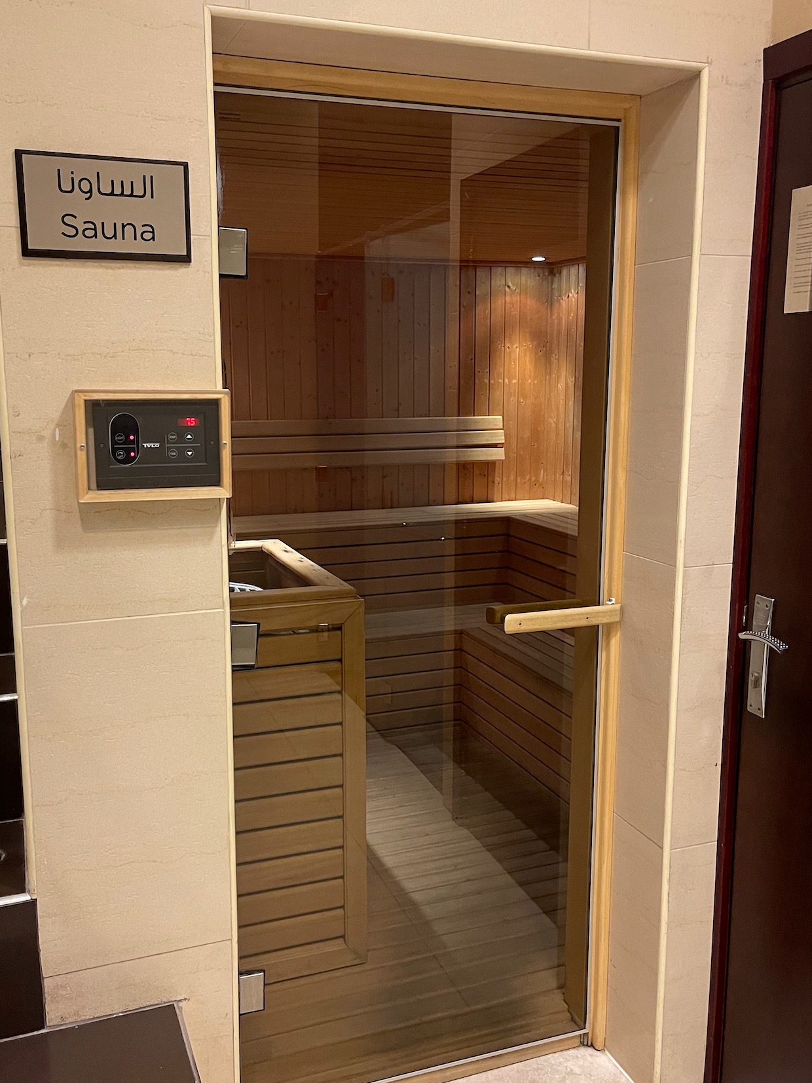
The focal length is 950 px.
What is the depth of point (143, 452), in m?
1.471
